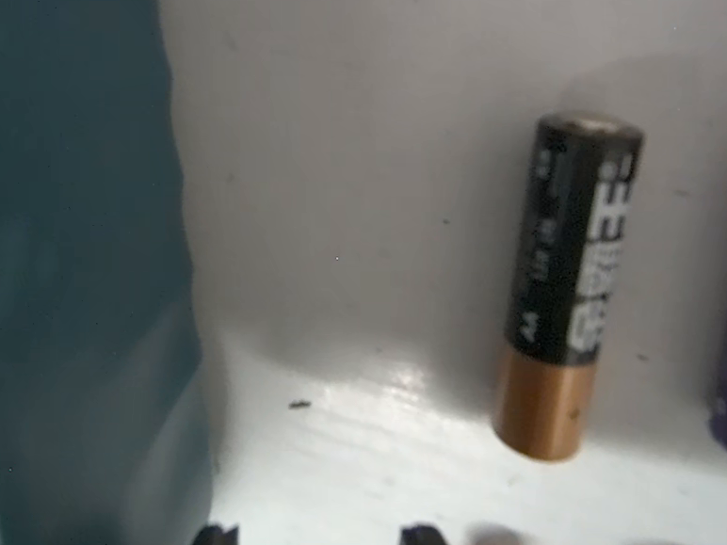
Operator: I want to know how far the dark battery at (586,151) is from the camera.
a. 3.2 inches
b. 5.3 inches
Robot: a.
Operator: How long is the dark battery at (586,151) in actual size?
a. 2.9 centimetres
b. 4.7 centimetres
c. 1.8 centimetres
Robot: b.
